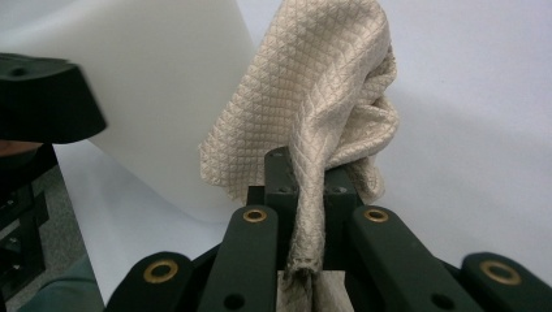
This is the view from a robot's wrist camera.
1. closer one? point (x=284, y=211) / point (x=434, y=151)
That's point (x=284, y=211).
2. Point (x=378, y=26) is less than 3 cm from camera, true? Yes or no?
no
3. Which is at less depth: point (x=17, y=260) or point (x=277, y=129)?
Looks like point (x=277, y=129).
